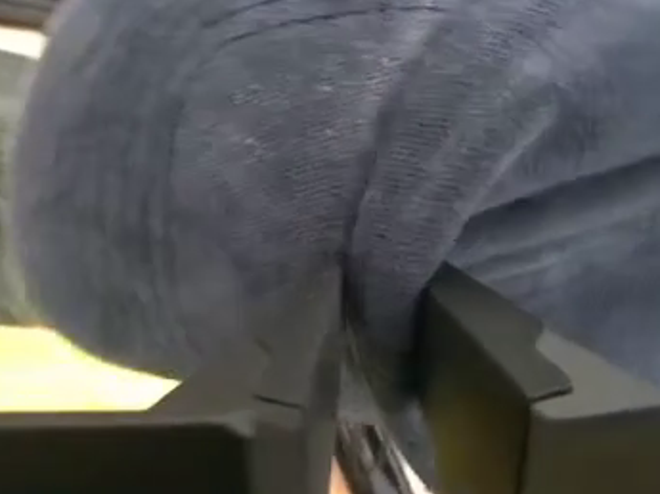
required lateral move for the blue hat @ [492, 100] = Right.
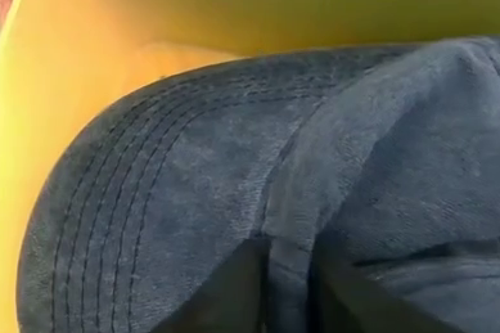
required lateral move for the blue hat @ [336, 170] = Right.
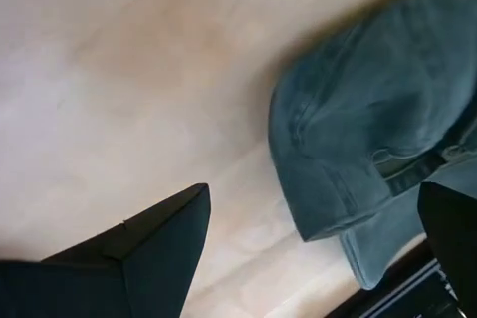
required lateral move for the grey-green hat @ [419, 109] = Right.
